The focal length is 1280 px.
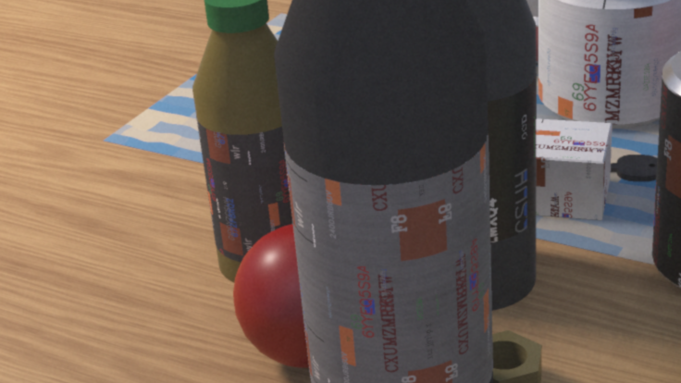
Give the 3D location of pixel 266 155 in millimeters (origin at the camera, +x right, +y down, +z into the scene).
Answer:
(-36, -17, 621)

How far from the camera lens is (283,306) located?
0.56 metres

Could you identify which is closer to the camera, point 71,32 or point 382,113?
point 382,113

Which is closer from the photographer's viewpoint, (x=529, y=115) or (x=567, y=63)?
(x=529, y=115)

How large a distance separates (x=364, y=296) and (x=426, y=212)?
42 mm

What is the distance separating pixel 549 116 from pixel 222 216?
0.25 m

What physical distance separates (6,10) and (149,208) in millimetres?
360

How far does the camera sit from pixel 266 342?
573 mm

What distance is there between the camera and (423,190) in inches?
17.61

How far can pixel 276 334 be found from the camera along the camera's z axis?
0.57 m

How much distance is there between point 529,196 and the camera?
610mm

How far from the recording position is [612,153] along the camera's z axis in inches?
29.56

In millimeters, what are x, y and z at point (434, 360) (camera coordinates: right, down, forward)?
(36, 64, 486)

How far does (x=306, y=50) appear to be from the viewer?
1.426 feet

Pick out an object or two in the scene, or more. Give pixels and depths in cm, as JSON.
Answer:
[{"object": "bottle", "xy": [241, 123], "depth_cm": 61.1}, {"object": "jar", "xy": [610, 34], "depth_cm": 73.9}, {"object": "key", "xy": [636, 167], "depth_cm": 72.7}, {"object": "nut", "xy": [515, 370], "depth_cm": 56.0}]

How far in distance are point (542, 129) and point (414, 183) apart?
0.907ft

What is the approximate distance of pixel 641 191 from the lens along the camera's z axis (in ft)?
2.34
